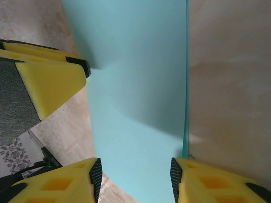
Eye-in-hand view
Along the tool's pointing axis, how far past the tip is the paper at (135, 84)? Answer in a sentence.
Projected onto the approach axis, the distance from the fingertips to the paper at (135, 84) comes to 2.9 centimetres.
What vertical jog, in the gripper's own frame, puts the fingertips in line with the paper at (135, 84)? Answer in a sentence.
In the eye-in-hand camera, the up/down gap between the gripper's aim and the paper at (135, 84) is 3.8 centimetres up.
